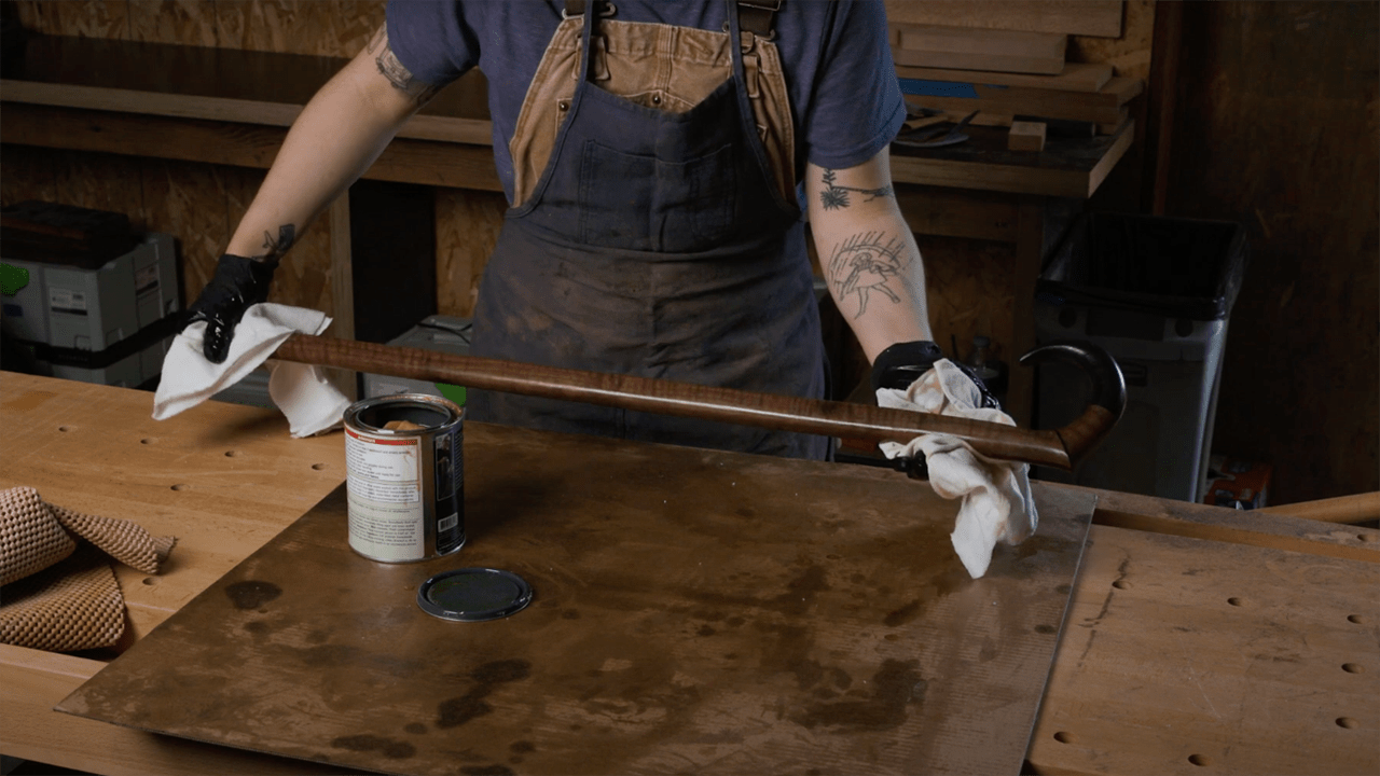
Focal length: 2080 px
Q1. How wide should I open the fingers to get around the black glove at (908,373)? Report lengths in meters.
A1. Roughly 0.12 m.

Q2. Looking at the open can of finish at (404,476), how wide is it? Report lengths in meters.
A2. The open can of finish at (404,476): about 0.11 m.

Q3. The wooden walking cane length? Report lengths in meters.
A3. Roughly 0.83 m at its longest.

